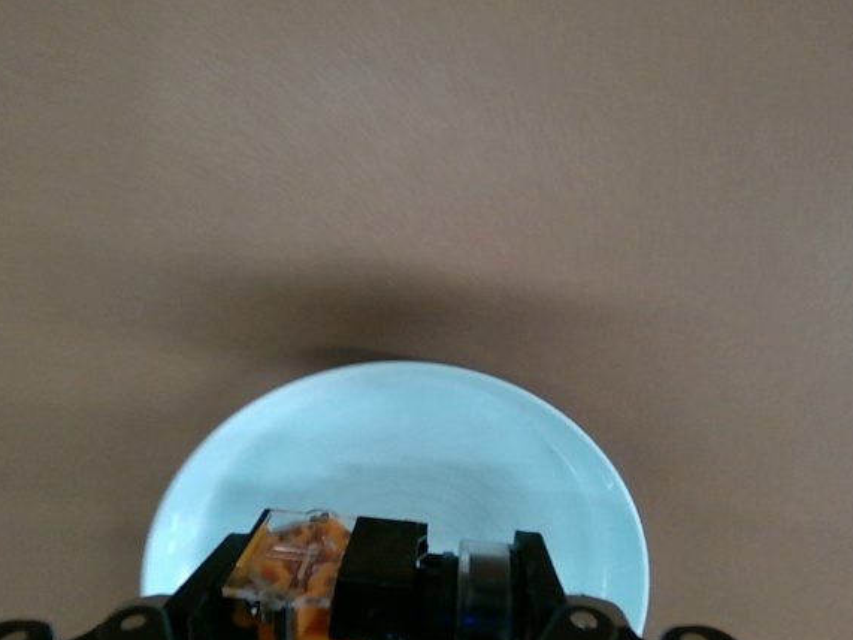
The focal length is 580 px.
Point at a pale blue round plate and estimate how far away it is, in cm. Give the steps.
Pixel: (392, 450)
Opposite edges: (181, 470), (634, 505)
Span in the image = sqrt((634 - 181)**2 + (505 - 470)**2) = 454 px
True span ~ 16.1 cm
Distance from the camera = focal length * true span / span in the image = 580 * 16.1 / 454 = 20.6 cm
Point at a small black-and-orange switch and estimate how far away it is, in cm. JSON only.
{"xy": [324, 594], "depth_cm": 12.5}
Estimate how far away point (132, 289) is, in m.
0.202
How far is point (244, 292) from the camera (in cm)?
20.4
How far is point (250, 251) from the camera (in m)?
0.201
